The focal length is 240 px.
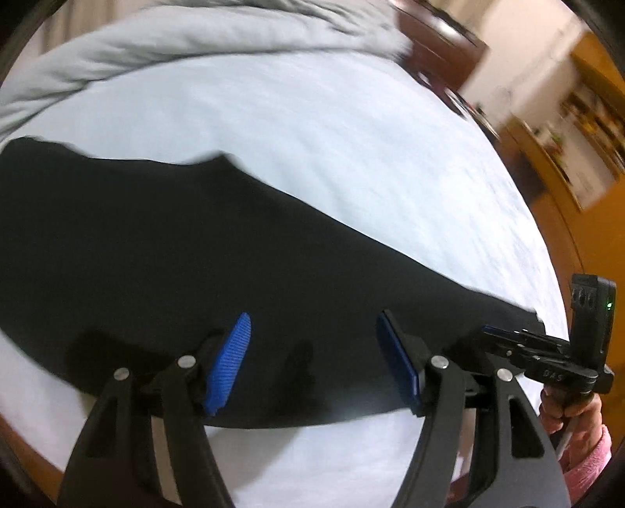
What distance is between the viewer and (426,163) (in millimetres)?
448

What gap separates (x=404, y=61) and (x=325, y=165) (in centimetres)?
122.8

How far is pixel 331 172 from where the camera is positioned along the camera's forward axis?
0.305 m

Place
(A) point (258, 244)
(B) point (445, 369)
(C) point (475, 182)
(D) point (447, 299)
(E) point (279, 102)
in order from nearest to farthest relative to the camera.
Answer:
1. (B) point (445, 369)
2. (A) point (258, 244)
3. (D) point (447, 299)
4. (E) point (279, 102)
5. (C) point (475, 182)

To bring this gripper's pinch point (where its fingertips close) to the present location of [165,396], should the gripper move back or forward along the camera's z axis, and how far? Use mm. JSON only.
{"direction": "back", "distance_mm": 73}

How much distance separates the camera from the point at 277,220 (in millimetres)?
213

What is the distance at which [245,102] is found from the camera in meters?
0.319

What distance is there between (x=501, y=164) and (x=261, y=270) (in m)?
1.271

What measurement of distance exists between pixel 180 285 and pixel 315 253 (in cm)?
11.5

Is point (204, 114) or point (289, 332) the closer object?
point (289, 332)

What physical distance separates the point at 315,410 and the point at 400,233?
0.234 metres

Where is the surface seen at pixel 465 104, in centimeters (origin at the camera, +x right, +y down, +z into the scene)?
(124.8, -126.5, 138.2)

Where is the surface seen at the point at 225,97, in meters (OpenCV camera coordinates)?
(-0.142, -0.261, 0.309)

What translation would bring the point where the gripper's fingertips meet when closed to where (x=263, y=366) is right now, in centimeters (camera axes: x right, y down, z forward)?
(-3.5, 4.1, 2.6)

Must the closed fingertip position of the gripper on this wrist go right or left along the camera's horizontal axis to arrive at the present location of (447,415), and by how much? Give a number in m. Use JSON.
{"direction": "right", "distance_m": 0.037}

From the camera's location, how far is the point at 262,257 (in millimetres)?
190

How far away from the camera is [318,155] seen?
0.313m

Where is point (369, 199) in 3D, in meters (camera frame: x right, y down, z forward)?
(0.074, -0.079, 0.308)

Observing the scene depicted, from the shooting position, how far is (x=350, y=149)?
1.165ft

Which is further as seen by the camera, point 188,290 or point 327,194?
point 327,194

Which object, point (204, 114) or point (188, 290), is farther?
point (204, 114)

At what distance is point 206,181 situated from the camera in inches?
7.96

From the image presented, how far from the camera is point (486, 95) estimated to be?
4.640ft

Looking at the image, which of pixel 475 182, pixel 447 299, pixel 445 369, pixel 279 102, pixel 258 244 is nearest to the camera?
pixel 445 369

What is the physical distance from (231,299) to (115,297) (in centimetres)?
9.1

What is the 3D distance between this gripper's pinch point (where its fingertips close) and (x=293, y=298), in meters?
0.058

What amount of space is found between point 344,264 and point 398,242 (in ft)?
0.356
